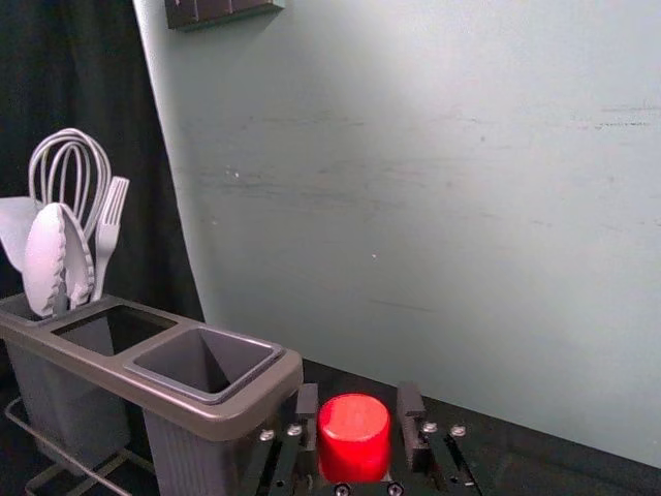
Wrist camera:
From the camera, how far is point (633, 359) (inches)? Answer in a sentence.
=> In camera coordinates, point (633, 359) has a depth of 23.0 in.
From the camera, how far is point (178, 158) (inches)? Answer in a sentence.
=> In camera coordinates, point (178, 158) has a depth of 37.7 in.
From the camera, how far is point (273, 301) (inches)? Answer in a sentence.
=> In camera coordinates, point (273, 301) has a depth of 36.4 in.
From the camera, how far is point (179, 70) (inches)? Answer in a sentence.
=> In camera coordinates, point (179, 70) has a depth of 34.5 in.
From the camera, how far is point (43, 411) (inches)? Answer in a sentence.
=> In camera coordinates, point (43, 411) has a depth of 11.0 in.
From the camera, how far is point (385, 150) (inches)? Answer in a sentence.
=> In camera coordinates, point (385, 150) has a depth of 27.2 in.
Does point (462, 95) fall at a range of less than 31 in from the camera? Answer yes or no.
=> yes
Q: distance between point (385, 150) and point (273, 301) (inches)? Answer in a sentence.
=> The segment joining point (385, 150) and point (273, 301) has a length of 17.0 in.
